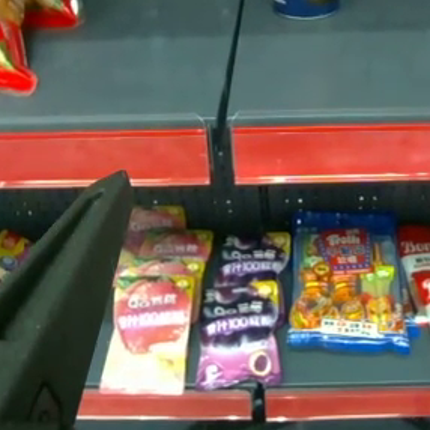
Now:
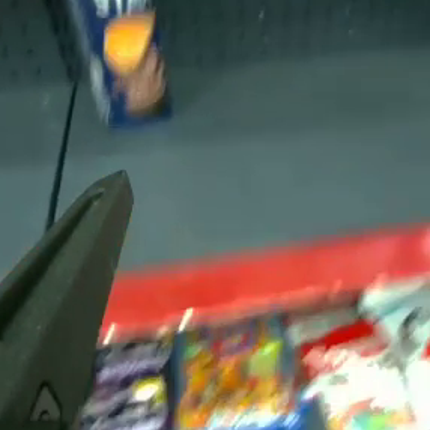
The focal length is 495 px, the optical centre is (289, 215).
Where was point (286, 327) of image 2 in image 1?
[402, 255]
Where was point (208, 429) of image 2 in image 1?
[319, 331]
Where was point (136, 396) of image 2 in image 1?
[255, 291]
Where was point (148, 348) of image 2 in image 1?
[267, 253]
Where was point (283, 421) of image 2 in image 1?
[392, 338]
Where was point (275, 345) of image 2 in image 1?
[390, 270]
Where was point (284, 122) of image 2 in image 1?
out of view
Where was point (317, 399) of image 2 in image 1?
[428, 325]
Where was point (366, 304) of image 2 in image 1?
out of view
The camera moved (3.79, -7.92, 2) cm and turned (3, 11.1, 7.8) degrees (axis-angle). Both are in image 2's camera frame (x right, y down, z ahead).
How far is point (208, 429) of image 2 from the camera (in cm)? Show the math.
Match in image 1: (319, 331)
Lens distortion: small
Corrected for the turn = (319, 331) rotated by (-3, -11.1, -7.8) degrees = (240, 361)
Shift in y = 361 − 429 = -68 px
Pixels from centre = 361 − 215 = 146 px
Depth = (focal length × move down − pixels from centre × move ahead) / shift = (495 × (-7.92) − 146 × 2) / (-68) = (-3920.4 − 292) / (-68) = -4212.4 / (-68) = 61.9 cm
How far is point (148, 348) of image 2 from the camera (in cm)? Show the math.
Match in image 1: (267, 253)
Lens distortion: small
Corrected for the turn = (267, 253) rotated by (-3, -11.1, -7.8) degrees = (176, 290)
Shift in y = 290 − 348 = -58 px
Pixels from centre = 290 − 215 = 75 px
Depth = (focal length × move down − pixels from centre × move ahead) / shift = (495 × (-7.92) − 75 × 2) / (-58) = (-3920.4 − 150) / (-58) = -4070.4 / (-58) = 70.2 cm
